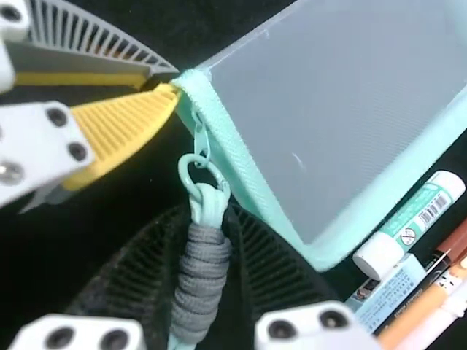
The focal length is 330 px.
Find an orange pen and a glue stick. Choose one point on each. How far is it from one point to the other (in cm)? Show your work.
Orange pen: pixel (435, 295), depth: about 19.3 cm
Glue stick: pixel (387, 247), depth: about 18.5 cm
Offset across the image: about 4.4 cm
Depth offset = 19.3 - 18.5 = 0.8 cm
Distance = sqrt(offset across the image^2 + depth offset^2) = sqrt(4.4^2 + 0.8^2) = 4.5 cm
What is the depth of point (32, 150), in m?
0.079
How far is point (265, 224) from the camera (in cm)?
11.3
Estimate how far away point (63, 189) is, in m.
0.090
